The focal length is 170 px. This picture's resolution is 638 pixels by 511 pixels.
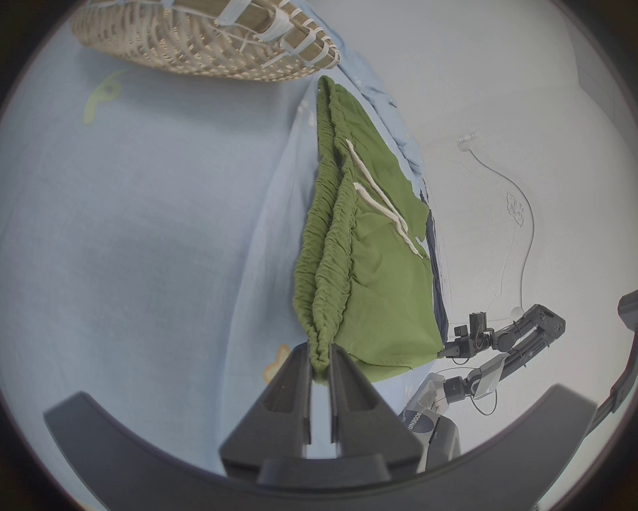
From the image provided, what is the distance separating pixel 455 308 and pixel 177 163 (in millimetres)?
1172

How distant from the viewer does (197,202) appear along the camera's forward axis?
0.080 meters

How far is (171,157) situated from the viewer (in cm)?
7.0

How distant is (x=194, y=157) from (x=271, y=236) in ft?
0.229

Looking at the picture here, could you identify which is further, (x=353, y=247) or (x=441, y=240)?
(x=441, y=240)

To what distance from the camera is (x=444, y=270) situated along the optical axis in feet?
2.954

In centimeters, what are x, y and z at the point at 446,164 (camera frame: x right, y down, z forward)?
(96.1, -68.7, 101.5)

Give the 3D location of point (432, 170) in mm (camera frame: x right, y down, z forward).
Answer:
(874, -660, 1099)

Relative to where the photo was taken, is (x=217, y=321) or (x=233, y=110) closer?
(x=217, y=321)

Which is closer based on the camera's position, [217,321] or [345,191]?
[217,321]

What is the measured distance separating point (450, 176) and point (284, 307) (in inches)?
56.47

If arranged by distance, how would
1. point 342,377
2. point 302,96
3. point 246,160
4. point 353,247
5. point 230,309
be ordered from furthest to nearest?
1. point 302,96
2. point 353,247
3. point 246,160
4. point 230,309
5. point 342,377

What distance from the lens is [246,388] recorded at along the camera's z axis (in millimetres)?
78

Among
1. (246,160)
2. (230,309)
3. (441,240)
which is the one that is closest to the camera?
(230,309)

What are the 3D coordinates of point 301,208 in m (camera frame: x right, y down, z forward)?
(-0.014, -0.039, 0.138)

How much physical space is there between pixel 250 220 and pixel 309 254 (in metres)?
0.044

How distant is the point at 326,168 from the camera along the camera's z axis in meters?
0.156

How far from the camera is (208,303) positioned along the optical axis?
0.251 ft

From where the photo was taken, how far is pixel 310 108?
0.567 feet

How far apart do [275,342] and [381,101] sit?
81.7cm

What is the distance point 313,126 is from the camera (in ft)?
0.555

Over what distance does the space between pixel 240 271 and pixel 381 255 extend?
0.127 meters

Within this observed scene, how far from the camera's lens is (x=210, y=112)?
0.087 m
